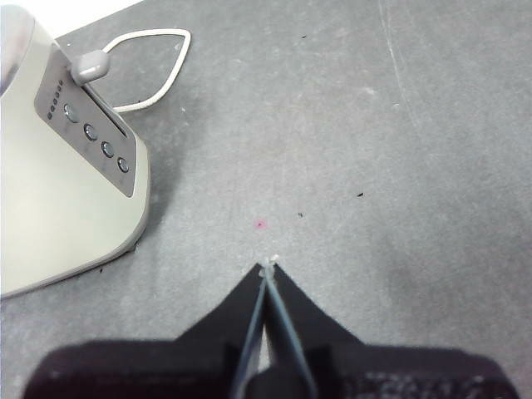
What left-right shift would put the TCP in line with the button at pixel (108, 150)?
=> 13.4 centimeters left.
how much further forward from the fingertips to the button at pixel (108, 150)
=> Approx. 18.7 centimeters.
